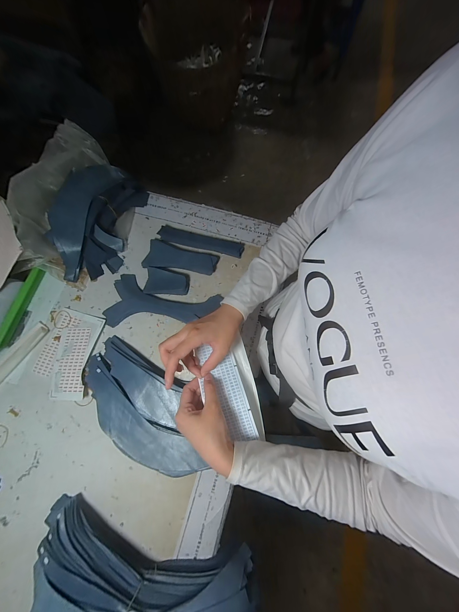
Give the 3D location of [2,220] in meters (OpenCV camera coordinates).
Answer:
(-0.484, -0.181, 0.479)

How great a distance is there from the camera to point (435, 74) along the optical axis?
0.157 metres

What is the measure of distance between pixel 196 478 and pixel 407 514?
34.0 cm

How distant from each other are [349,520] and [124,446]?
363mm

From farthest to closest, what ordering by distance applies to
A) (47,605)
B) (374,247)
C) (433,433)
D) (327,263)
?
(47,605) > (327,263) > (374,247) > (433,433)

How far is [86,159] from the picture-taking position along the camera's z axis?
514 millimetres

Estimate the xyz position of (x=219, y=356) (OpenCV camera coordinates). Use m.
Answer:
(-0.014, 0.073, 0.327)

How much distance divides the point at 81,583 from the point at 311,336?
47.1cm

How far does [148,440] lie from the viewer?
41.4cm

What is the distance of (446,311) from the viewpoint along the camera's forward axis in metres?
0.139

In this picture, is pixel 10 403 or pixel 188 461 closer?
pixel 188 461

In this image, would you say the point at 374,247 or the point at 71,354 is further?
the point at 71,354

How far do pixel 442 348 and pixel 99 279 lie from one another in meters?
0.591

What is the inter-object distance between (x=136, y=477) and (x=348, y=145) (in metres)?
2.381

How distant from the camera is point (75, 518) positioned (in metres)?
0.378

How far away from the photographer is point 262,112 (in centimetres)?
171.4

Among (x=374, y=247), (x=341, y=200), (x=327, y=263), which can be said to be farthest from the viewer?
(x=341, y=200)

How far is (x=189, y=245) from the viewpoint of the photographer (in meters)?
0.544

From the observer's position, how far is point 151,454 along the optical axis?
0.409 m

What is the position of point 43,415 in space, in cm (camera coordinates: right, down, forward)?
(-37.6, 22.1, 45.5)

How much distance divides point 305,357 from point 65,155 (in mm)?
634

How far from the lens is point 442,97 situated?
0.154m

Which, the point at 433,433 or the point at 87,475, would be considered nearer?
the point at 433,433
